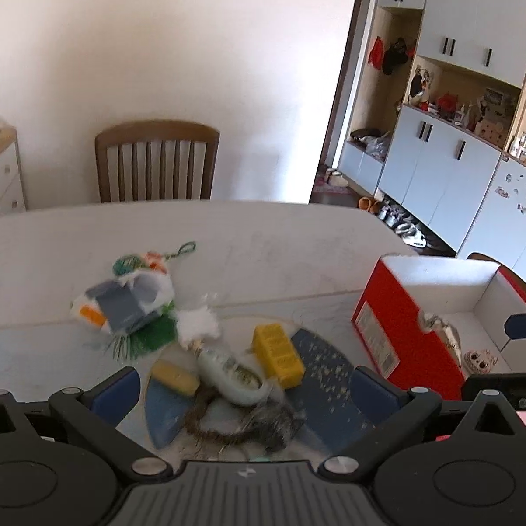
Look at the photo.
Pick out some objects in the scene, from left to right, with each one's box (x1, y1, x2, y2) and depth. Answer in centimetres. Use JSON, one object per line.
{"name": "brown wooden chair", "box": [95, 120, 220, 202], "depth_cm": 111.7}
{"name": "yellow sponge", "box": [150, 360, 200, 397], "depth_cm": 31.6}
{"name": "yellow sponge", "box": [252, 324, 305, 389], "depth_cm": 33.5}
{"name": "shoe", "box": [327, 171, 349, 187], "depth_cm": 289.5}
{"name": "white cabinet", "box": [339, 142, 383, 194], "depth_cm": 274.4}
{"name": "white cabinet", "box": [379, 106, 436, 203], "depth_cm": 217.3}
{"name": "shoe", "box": [394, 222, 417, 237], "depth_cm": 233.3}
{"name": "white cabinet", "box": [401, 118, 458, 226], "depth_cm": 207.4}
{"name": "shoe", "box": [402, 228, 427, 249], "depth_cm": 223.0}
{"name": "white cabinet", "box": [428, 131, 500, 251], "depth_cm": 168.4}

